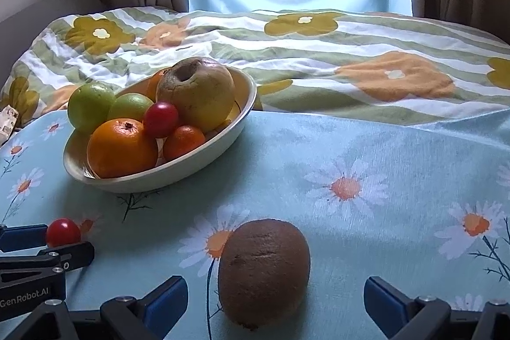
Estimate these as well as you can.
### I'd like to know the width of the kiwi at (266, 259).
Roughly 1.8 inches.

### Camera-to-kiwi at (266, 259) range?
6.3 inches, roughly.

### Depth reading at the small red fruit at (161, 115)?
It's about 9.2 inches away.

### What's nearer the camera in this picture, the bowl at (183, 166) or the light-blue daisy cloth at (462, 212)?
Pretty sure it's the light-blue daisy cloth.

